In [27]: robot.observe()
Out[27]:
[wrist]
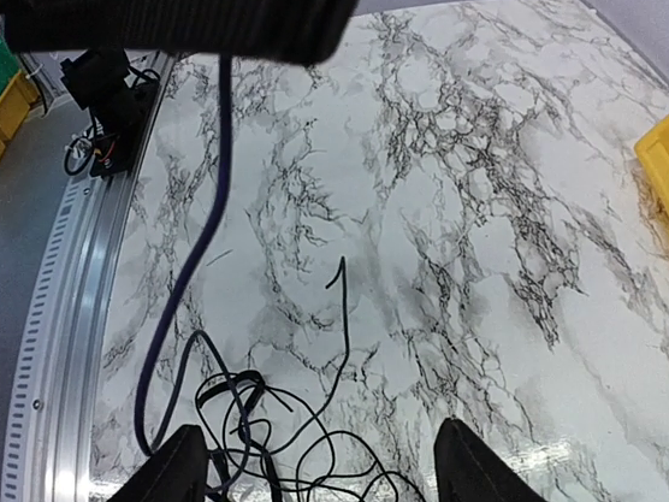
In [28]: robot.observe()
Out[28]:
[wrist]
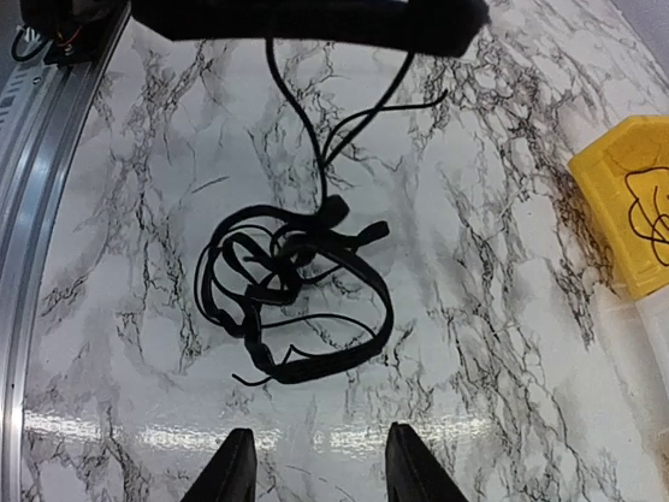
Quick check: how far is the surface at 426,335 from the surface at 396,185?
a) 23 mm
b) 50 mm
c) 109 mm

c

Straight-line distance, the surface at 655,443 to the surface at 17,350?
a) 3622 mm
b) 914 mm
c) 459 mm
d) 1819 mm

c

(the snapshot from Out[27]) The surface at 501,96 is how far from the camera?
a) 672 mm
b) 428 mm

b

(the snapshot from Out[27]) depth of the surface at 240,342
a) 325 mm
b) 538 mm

a

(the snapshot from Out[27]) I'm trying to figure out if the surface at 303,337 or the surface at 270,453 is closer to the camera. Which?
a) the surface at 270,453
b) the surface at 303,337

a

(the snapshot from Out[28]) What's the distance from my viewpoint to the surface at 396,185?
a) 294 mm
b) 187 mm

a

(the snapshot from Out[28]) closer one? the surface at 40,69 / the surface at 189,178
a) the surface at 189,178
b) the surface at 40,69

a

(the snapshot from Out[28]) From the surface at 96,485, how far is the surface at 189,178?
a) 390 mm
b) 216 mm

b

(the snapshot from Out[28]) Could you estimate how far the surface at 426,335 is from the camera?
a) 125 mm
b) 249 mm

b

